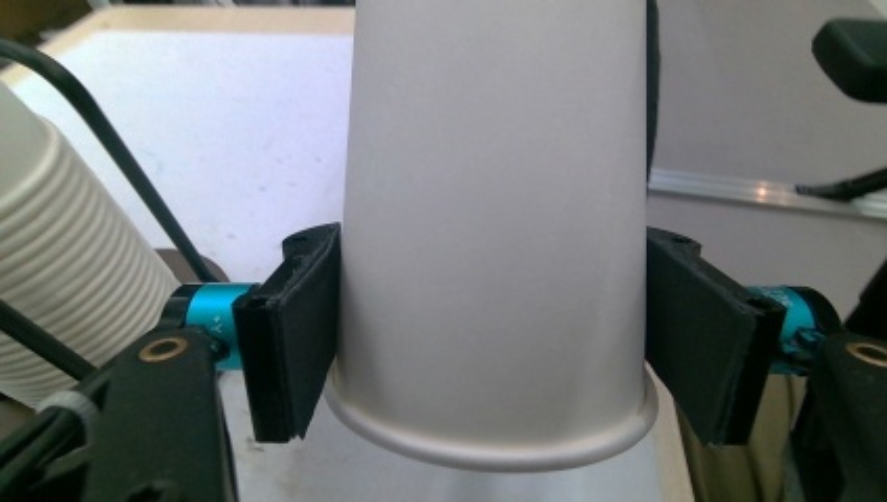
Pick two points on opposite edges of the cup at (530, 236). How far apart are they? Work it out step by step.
Real span ≈ 6.0 cm
Edge pixels: (342, 236), (645, 236)
Span in the image = 645 - 342 = 303 px
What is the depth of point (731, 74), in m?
1.397
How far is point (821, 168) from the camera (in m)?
1.136
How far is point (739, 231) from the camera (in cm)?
105.6
